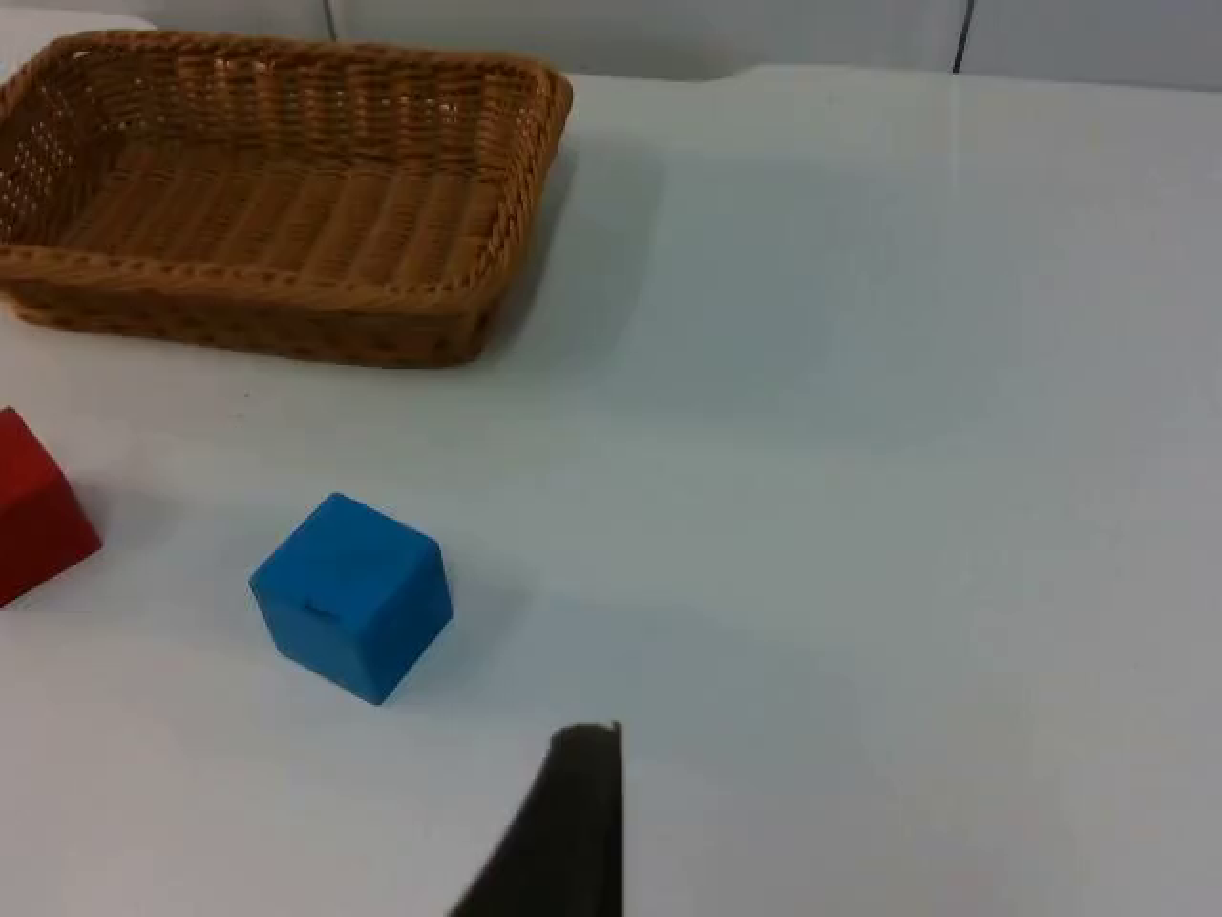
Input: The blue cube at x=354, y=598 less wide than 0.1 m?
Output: Yep.
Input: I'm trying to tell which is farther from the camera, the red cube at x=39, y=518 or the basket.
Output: The basket.
